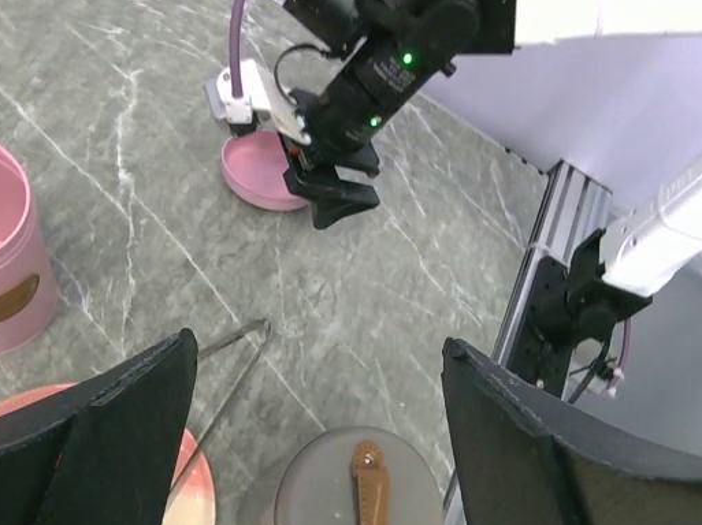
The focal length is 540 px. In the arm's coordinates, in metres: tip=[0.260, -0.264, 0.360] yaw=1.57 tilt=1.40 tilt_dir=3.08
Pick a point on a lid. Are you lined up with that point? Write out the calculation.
Lid: at (318, 513)
Spot straight below the gripper: (199, 499)
Offset right in the image ≈ 0.055 m
Offset up in the image ≈ -0.023 m
Image right, in the arm's axes = (cos(yaw), sin(yaw)) = (cos(1.57), sin(1.57)) = (0.001, 1.000)
Image up, in the arm's axes = (-sin(yaw), cos(yaw)) = (-1.000, 0.001)
Move = offset right * image right + offset up * image up = 0.055 * (0.001, 1.000) + (-0.023) * (-1.000, 0.001) = (0.023, 0.055) m
New position = tip + move = (0.260, -0.264) + (0.023, 0.055) = (0.283, -0.209) m
Distance to move = sqrt(0.023^2 + 0.055^2) = 0.060 m
Lined up (within 0.02 m)? 0.060 >= 0.02, so no
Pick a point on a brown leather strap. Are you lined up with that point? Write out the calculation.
Brown leather strap: at (370, 465)
Spot straight below the gripper: (199, 499)
Offset right in the image ≈ 0.086 m
Offset up in the image ≈ 0.005 m
Image right, in the arm's axes = (cos(yaw), sin(yaw)) = (cos(1.57), sin(1.57)) = (0.001, 1.000)
Image up, in the arm's axes = (-sin(yaw), cos(yaw)) = (-1.000, 0.001)
Move = offset right * image right + offset up * image up = 0.086 * (0.001, 1.000) + 0.005 * (-1.000, 0.001) = (-0.005, 0.086) m
New position = tip + move = (0.260, -0.264) + (-0.005, 0.086) = (0.255, -0.178) m
Distance to move = sqrt((-0.005)^2 + 0.086^2) = 0.086 m
Lined up (within 0.02 m)? 0.086 >= 0.02, so no
